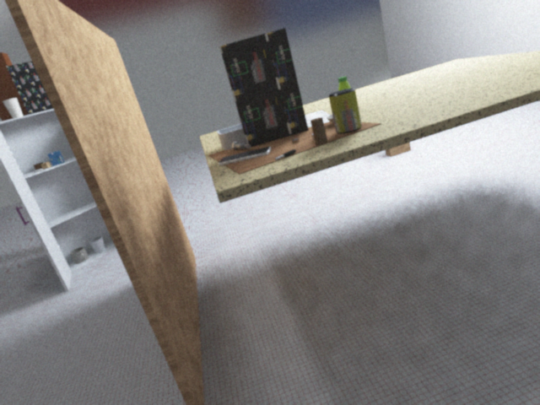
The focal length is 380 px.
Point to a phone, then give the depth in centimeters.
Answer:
[245,156], 107.1 centimeters

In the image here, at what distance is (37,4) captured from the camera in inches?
29.97

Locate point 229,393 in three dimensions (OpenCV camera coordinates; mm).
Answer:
(-119, 557, 1100)

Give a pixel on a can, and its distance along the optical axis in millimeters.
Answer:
(345,110), 1019 millimeters

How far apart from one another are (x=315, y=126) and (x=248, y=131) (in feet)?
0.953

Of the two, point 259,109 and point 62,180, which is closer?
point 259,109

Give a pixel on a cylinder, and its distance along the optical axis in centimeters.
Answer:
[319,131], 98.7 centimeters

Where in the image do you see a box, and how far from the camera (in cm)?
(265, 87), 117.0 cm

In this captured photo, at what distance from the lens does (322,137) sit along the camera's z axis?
99.3cm

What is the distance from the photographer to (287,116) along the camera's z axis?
3.954ft

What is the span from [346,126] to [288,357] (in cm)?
72.0

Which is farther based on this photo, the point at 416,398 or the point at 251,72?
the point at 251,72

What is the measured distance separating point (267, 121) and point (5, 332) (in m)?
1.656

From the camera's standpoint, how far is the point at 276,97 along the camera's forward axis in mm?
1183

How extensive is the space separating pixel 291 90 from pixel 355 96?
0.238 metres

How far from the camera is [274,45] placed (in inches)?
44.74

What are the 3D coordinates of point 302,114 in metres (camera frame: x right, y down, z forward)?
(0.104, -0.282, 1.209)

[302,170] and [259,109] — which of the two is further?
[259,109]

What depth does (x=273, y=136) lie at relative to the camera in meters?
1.220

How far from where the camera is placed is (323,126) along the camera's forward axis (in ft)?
3.245

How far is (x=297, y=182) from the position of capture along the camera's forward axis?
2794mm
